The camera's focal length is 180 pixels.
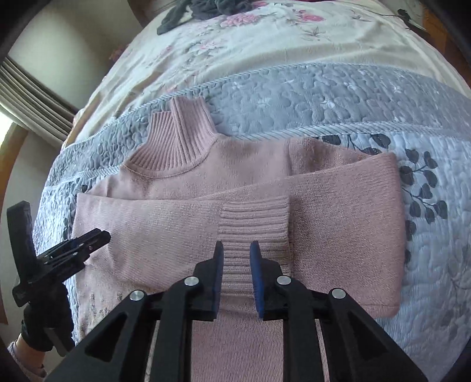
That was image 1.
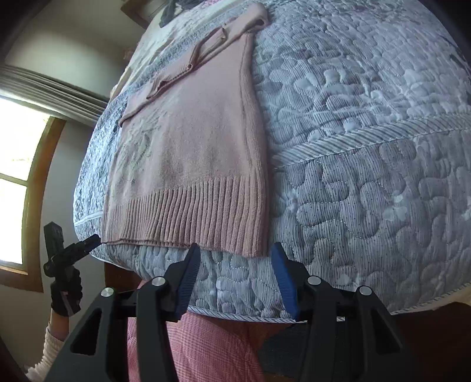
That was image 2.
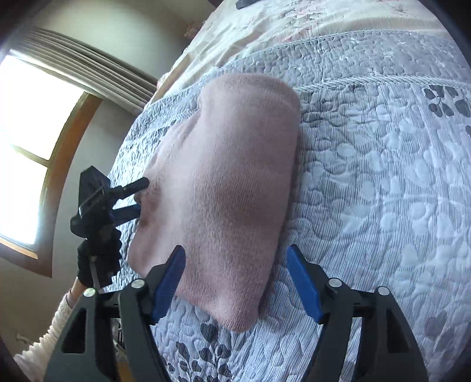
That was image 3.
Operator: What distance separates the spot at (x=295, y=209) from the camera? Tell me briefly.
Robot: The spot at (x=295, y=209) sits about 17.8 centimetres away.
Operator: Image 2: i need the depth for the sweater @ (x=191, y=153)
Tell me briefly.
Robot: Roughly 22.9 centimetres.
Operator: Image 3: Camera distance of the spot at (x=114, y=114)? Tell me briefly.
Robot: 101.1 centimetres.
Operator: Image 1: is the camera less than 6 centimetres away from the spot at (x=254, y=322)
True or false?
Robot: false
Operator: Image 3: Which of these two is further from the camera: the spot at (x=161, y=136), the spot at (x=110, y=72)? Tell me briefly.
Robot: The spot at (x=110, y=72) is further away.
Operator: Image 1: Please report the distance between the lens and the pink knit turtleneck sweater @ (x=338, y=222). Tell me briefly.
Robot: It's roughly 13.7 centimetres from the lens.
